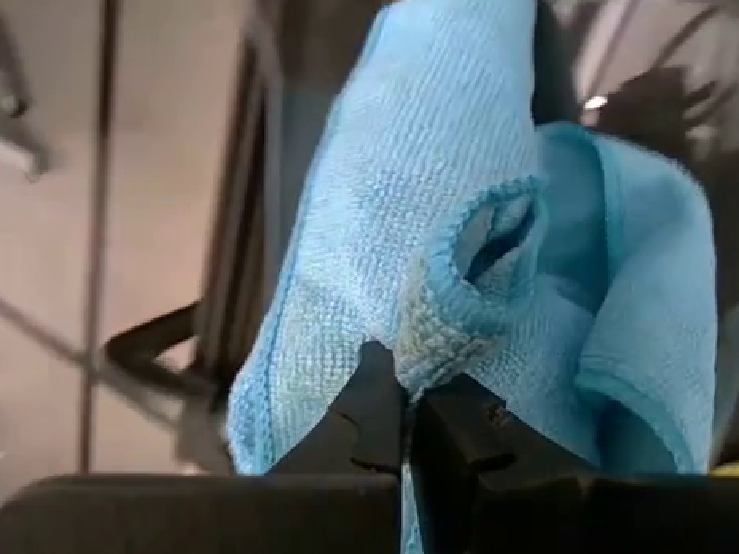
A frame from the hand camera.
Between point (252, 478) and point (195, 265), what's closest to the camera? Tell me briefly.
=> Comparing point (252, 478) with point (195, 265), the nearer to the camera is point (252, 478).
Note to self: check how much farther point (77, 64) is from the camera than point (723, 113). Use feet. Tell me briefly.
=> Compared with point (723, 113), point (77, 64) is farther from the lens by 4.2 feet.
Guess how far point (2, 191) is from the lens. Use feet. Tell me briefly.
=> The depth of point (2, 191) is 5.9 feet.
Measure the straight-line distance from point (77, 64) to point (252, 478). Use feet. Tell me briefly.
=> Taking depth into account, point (77, 64) and point (252, 478) are 5.9 feet apart.
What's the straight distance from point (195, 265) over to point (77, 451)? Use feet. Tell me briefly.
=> Going straight from point (195, 265) to point (77, 451) covers 3.8 feet.
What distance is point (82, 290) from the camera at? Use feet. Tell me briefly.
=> Along the camera's viewing axis, point (82, 290) is 5.8 feet out.
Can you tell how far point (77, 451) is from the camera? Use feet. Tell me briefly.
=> Along the camera's viewing axis, point (77, 451) is 6.7 feet out.
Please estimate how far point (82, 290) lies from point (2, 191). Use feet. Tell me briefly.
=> A straight line from point (82, 290) to point (2, 191) would be 1.6 feet long.
